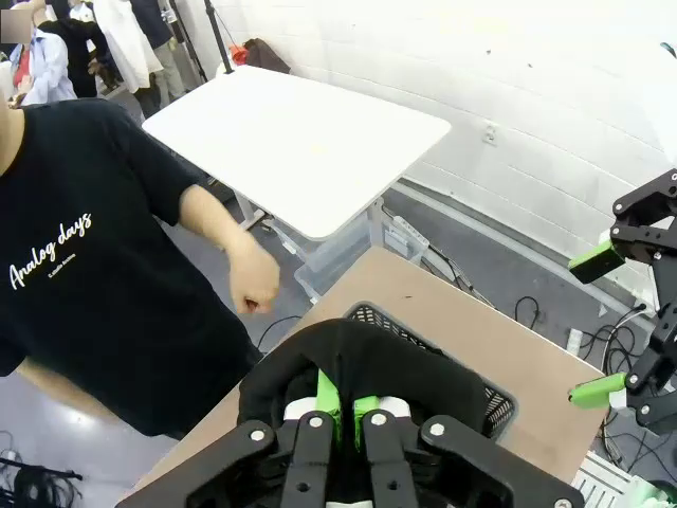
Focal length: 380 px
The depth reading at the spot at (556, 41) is 3.4 feet.
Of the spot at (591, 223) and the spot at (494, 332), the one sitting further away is the spot at (591, 223).
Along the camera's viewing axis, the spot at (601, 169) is 4.0 feet out.
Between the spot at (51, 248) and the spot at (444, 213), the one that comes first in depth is the spot at (51, 248).
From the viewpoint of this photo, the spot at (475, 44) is 4.2 feet away.
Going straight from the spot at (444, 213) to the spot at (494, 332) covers 4.8 feet.
